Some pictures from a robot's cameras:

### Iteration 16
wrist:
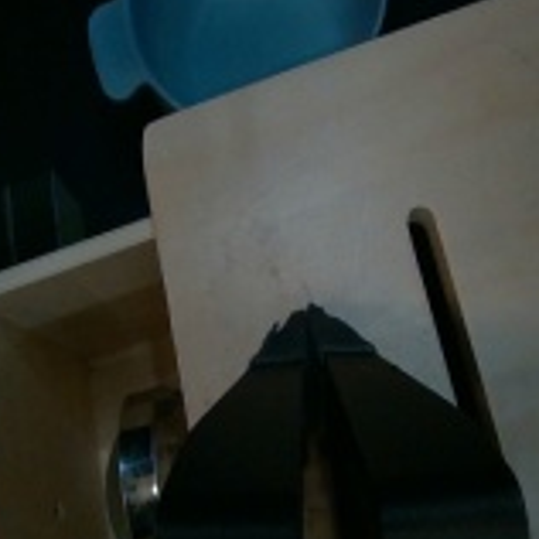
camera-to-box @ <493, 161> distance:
13.2 centimetres
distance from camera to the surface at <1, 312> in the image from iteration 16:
15.6 centimetres

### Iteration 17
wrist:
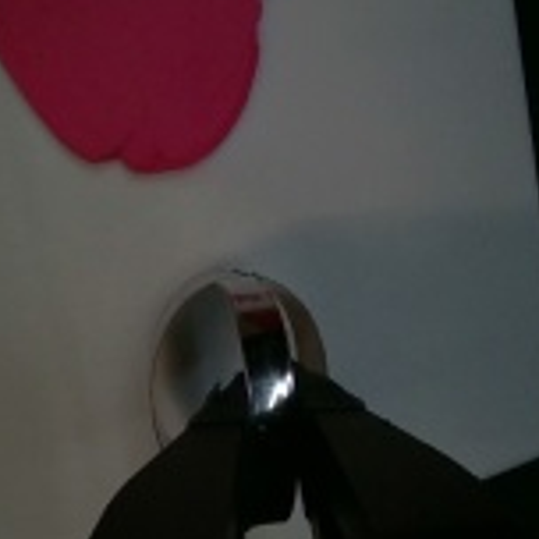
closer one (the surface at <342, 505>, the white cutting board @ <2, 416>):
the surface at <342, 505>
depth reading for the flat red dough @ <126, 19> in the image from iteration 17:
19.7 centimetres
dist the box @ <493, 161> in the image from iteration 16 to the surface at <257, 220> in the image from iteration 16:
5.9 centimetres
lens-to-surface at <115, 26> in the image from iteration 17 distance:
19.6 centimetres
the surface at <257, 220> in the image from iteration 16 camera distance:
13.1 centimetres
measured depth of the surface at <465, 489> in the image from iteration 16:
7.2 centimetres
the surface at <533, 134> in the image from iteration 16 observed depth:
13.3 centimetres
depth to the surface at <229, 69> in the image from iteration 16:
27.2 centimetres
